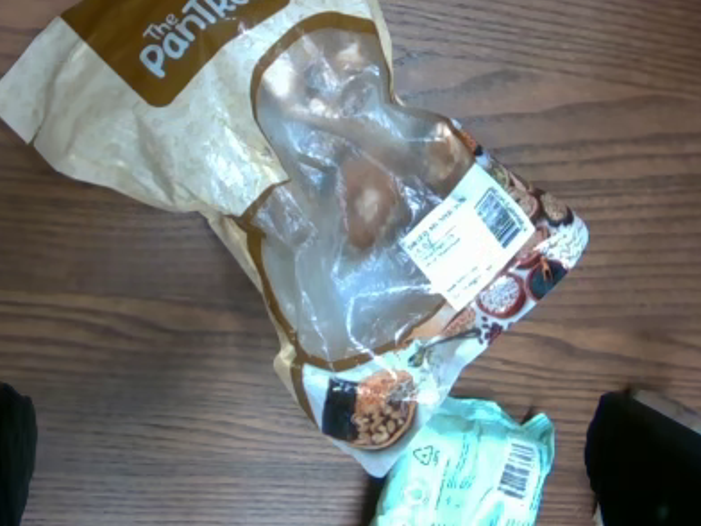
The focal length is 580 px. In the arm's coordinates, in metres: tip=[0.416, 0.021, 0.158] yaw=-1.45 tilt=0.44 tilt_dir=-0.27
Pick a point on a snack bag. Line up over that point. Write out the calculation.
Snack bag: pixel (199, 93)
Spot straight below the gripper: (237, 270)
Gap right in the image: about -0.017 m
Gap up in the image: about 0.069 m
Image right, in the arm's axes = (cos(yaw), sin(yaw)) = (cos(-1.45), sin(-1.45)) = (0.121, -0.993)
Image up, in the arm's axes = (-sin(yaw), cos(yaw)) = (0.993, 0.121)
Move = gap right * image right + gap up * image up = -0.017 * (0.121, -0.993) + 0.069 * (0.993, 0.121) = (0.066, 0.025) m
Goal = tip + move = (0.416, 0.021) + (0.066, 0.025) = (0.482, 0.046) m
Length of the move = sqrt(0.066^2 + 0.025^2) = 0.071 m
Lined up before moving (within 0.02 m)? 0.071 >= 0.02, so no
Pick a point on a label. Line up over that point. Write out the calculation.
Label: pixel (465, 240)
Spot straight below the gripper: (237, 270)
Gap right in the image: about 0.089 m
Gap up in the image: about 0.016 m
Image right, in the arm's axes = (cos(yaw), sin(yaw)) = (cos(-1.45), sin(-1.45)) = (0.121, -0.993)
Image up, in the arm's axes = (-sin(yaw), cos(yaw)) = (0.993, 0.121)
Move = gap right * image right + gap up * image up = 0.089 * (0.121, -0.993) + 0.016 * (0.993, 0.121) = (0.027, -0.086) m
Goal = tip + move = (0.416, 0.021) + (0.027, -0.086) = (0.443, -0.065) m
Length of the move = sqrt(0.027^2 + (-0.086)^2) = 0.090 m
Lined up before moving (within 0.02 m)? 0.090 >= 0.02, so no
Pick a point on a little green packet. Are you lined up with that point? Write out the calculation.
Little green packet: pixel (472, 467)
Spot straight below the gripper: (237, 270)
Gap right in the image: about 0.103 m
Gap up in the image: about -0.087 m
Image right, in the arm's axes = (cos(yaw), sin(yaw)) = (cos(-1.45), sin(-1.45)) = (0.121, -0.993)
Image up, in the arm's axes = (-sin(yaw), cos(yaw)) = (0.993, 0.121)
Move = gap right * image right + gap up * image up = 0.103 * (0.121, -0.993) + (-0.087) * (0.993, 0.121) = (-0.074, -0.113) m
Goal = tip + move = (0.416, 0.021) + (-0.074, -0.113) = (0.342, -0.092) m
Length of the move = sqrt((-0.074)^2 + (-0.113)^2) = 0.135 m
Lined up (within 0.02 m)? 0.135 >= 0.02, so no
